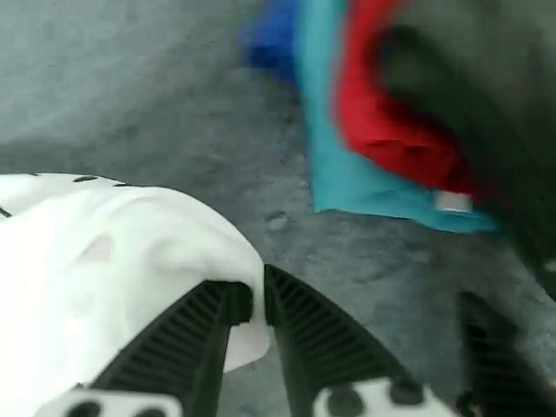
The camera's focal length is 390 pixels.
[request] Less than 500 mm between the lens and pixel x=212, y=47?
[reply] Yes
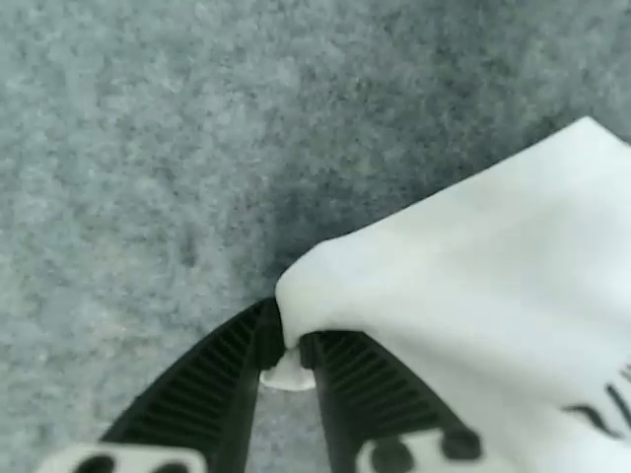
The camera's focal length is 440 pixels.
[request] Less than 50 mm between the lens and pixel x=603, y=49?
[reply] No
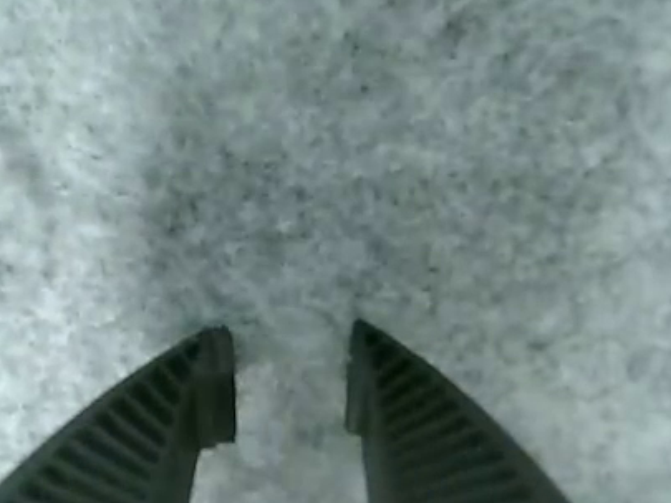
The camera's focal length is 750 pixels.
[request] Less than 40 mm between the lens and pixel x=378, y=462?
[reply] No
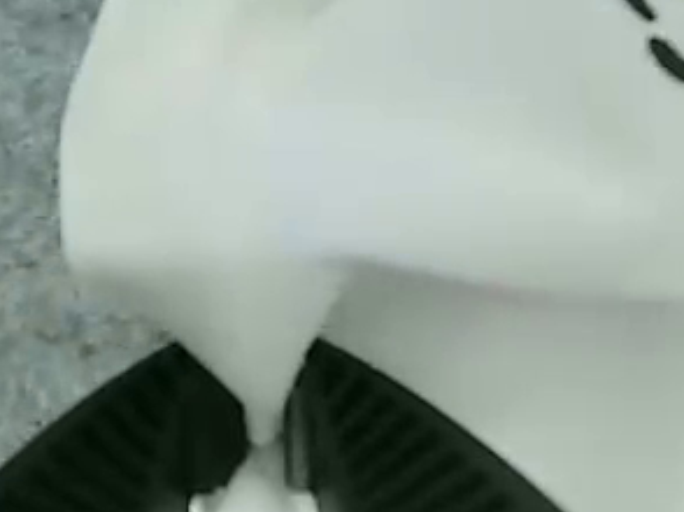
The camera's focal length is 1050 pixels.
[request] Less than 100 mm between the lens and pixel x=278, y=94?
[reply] No
